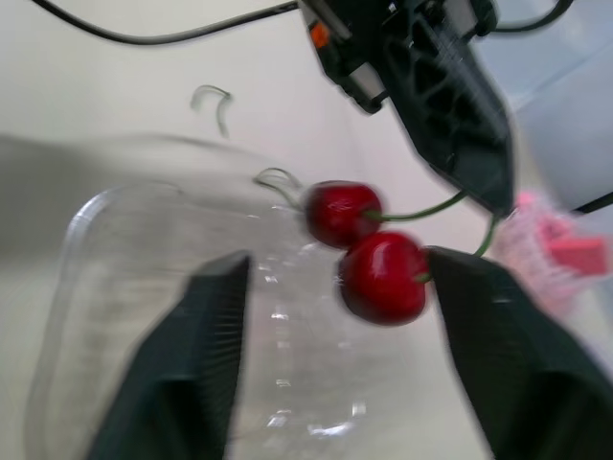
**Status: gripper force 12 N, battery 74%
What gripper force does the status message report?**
12 N

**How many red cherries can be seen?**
Two

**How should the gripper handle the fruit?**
Close on it slowly and gently so that it doesn't get crushed.

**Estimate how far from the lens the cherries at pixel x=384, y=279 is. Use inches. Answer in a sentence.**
The distance between the lens and the cherries at pixel x=384, y=279 is 3.9 inches.

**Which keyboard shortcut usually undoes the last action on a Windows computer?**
Ctrl+Z

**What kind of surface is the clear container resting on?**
It is resting on a plain, pale surface.

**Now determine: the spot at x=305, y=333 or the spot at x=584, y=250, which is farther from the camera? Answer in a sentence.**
Comparing how far the spot at x=305, y=333 and the spot at x=584, y=250 are from the camera, the farther is the spot at x=584, y=250.

